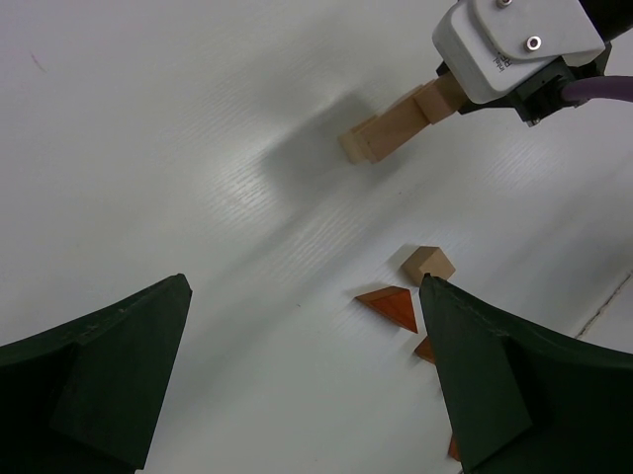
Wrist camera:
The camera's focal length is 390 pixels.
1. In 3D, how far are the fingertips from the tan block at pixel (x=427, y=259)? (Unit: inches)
8.9 in
